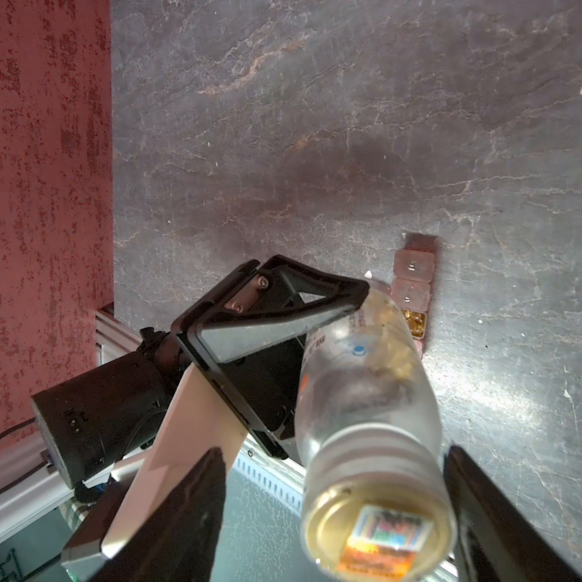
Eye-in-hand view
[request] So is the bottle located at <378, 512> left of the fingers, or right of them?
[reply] right
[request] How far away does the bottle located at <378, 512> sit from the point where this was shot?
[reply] 7.8 cm
